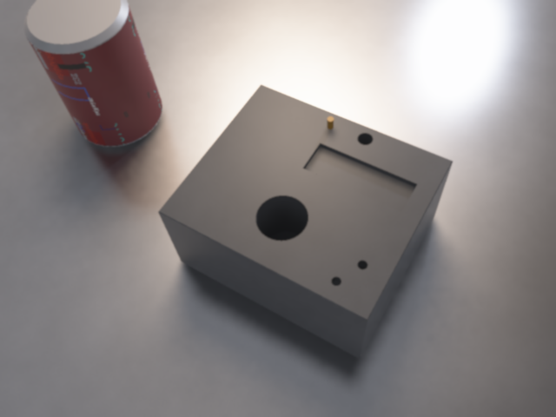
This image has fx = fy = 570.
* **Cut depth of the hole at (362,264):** 0.010 metres
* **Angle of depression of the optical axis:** 58 degrees
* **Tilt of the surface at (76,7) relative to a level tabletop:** 0 degrees
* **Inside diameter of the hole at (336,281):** 0.006 metres
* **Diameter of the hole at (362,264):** 0.006 metres
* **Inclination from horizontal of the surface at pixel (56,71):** 90 degrees
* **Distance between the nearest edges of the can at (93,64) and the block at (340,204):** 0.092 metres
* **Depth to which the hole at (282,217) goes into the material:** 0.046 metres
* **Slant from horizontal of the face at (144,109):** 90 degrees
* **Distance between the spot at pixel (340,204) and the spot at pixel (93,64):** 0.198 metres
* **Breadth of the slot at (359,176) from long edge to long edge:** 0.023 metres
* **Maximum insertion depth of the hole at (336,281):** 0.005 metres
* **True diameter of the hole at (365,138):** 0.010 metres
